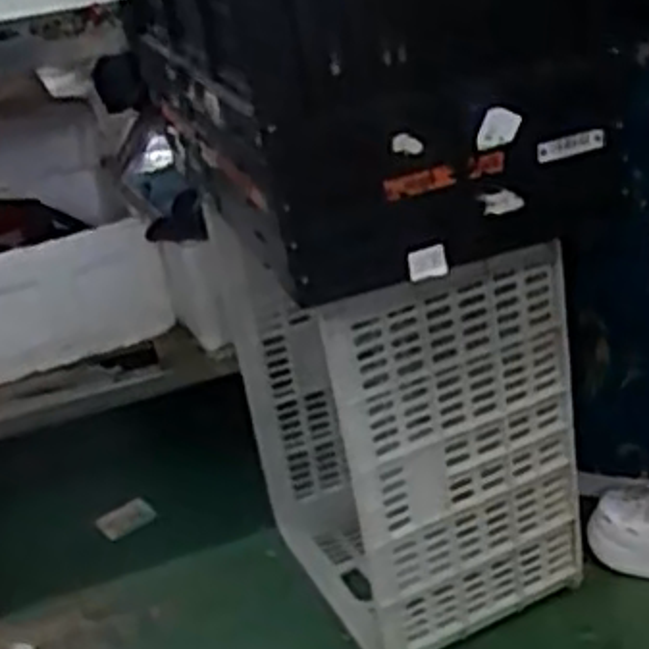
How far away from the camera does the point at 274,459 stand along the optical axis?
1957 mm

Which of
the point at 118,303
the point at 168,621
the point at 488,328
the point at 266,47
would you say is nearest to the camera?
the point at 266,47

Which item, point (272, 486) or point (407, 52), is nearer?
point (407, 52)

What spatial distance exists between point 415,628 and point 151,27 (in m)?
0.955

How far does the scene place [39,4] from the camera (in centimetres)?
184.4

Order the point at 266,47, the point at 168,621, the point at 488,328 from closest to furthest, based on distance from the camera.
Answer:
the point at 266,47 < the point at 488,328 < the point at 168,621

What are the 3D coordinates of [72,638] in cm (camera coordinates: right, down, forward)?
(-42.0, 52.8, 189.2)

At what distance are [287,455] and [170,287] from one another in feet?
1.456

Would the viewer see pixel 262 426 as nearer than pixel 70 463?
Yes

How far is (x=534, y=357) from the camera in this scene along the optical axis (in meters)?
1.478

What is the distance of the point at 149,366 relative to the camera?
2262 millimetres

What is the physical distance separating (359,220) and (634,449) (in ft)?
2.120

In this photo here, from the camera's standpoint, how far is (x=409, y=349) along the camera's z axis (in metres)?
1.398

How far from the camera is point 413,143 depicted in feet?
3.947

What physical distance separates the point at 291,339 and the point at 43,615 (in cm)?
65.0

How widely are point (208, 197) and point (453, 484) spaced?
1.762 ft

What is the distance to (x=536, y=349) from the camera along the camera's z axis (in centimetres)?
147.3

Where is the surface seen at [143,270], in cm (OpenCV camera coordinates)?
(-34.3, -10.2, 218.0)

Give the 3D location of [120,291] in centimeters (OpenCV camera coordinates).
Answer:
(-38.8, -6.1, 218.8)

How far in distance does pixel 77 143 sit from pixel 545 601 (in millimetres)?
1602

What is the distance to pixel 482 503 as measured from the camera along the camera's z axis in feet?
4.953

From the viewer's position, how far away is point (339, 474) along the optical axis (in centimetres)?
190.9

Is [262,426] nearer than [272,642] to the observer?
No
